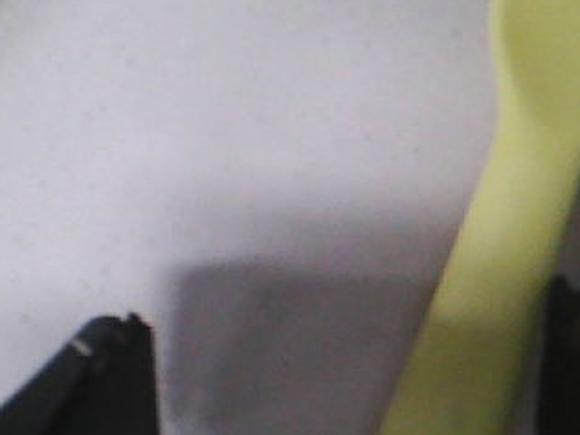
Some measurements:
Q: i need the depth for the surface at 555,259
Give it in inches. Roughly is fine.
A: The depth is 5 inches.
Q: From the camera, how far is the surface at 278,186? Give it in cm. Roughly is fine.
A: The camera is 14 centimetres from the surface at 278,186.
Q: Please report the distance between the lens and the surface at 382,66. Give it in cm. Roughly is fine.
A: Close to 13 centimetres.
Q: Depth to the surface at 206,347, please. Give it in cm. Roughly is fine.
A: 10 centimetres.
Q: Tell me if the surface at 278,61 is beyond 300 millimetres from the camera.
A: no
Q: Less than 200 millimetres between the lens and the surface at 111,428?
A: yes
